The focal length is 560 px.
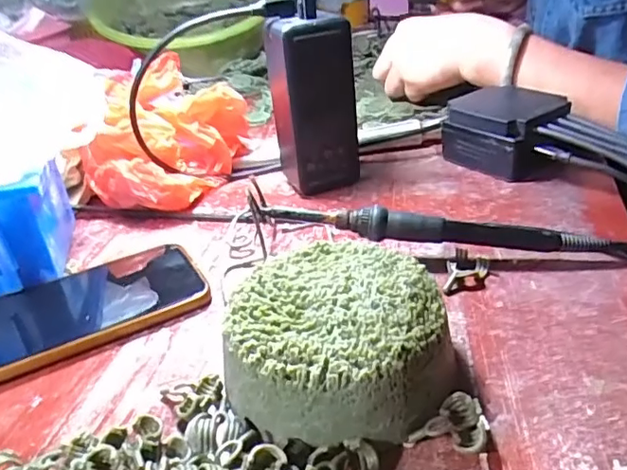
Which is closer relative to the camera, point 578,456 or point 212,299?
point 578,456

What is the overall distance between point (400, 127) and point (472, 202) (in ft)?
0.414

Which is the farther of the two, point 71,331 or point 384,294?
point 71,331

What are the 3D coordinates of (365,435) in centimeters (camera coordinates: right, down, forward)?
(2.1, 8.3, 23.1)

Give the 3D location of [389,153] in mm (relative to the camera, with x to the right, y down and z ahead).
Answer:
(69, -74, 509)

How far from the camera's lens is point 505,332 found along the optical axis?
0.952 feet

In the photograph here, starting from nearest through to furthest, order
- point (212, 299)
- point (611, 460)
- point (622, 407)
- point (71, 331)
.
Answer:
point (611, 460) → point (622, 407) → point (212, 299) → point (71, 331)

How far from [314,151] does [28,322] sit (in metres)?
0.233

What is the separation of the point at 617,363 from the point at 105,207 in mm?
371

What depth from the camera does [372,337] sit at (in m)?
0.233

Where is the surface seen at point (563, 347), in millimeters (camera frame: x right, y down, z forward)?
(123, 56, 277)

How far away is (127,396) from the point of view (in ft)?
0.919

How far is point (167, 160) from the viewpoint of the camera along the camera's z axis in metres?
0.457

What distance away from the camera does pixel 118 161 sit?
1.434ft

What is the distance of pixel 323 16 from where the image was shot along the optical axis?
1.310 feet

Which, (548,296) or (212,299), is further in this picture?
(212,299)

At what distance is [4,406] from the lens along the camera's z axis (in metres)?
0.281

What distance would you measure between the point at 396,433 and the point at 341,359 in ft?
0.133

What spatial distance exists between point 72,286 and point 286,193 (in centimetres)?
17.7

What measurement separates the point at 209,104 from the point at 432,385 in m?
0.317

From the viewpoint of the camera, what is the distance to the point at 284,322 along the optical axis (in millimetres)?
250

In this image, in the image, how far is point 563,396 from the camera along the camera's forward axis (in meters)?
0.251

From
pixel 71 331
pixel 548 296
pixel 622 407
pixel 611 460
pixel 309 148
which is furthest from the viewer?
pixel 309 148
